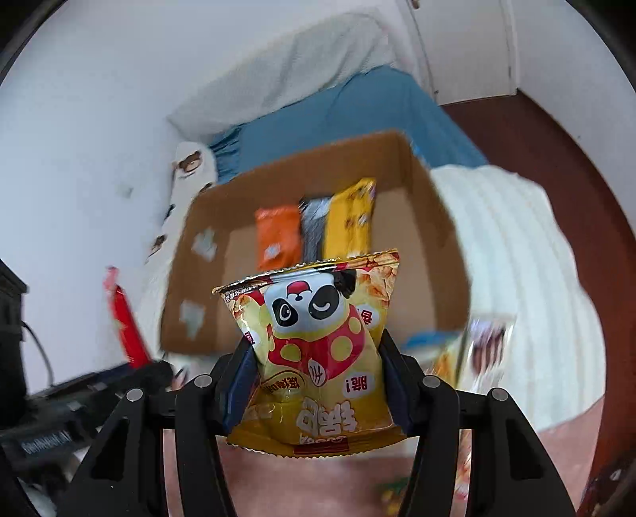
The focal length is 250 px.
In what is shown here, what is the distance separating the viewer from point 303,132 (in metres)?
1.05

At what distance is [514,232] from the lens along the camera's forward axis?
237 millimetres

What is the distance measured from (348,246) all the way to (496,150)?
1.46 metres

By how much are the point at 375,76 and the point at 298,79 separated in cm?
44.9

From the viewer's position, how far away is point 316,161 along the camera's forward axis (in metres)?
0.30

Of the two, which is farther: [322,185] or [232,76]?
[232,76]

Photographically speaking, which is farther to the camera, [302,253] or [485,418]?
[302,253]

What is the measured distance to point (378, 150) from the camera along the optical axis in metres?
0.28

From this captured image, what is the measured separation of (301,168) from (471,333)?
29.1cm

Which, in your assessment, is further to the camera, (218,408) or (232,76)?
(232,76)

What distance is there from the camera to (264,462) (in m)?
0.26

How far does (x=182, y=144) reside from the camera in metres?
1.23

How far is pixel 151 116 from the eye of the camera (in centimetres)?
110.3

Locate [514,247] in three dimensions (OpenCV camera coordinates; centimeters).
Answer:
(24.8, -2.6, 23.0)

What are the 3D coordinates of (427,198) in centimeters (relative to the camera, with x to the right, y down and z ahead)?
(12.6, -7.9, 24.7)

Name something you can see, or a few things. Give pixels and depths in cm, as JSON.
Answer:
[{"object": "yellow packet", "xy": [350, 218], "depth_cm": 29.3}, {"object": "yellow panda snack bag", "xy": [318, 346], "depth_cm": 9.3}, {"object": "grey packet", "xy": [313, 226], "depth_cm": 31.2}, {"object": "orange packet", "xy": [277, 236], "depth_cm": 32.8}]

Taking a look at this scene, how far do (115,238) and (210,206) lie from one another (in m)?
0.92

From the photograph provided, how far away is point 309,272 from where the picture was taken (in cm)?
9.8
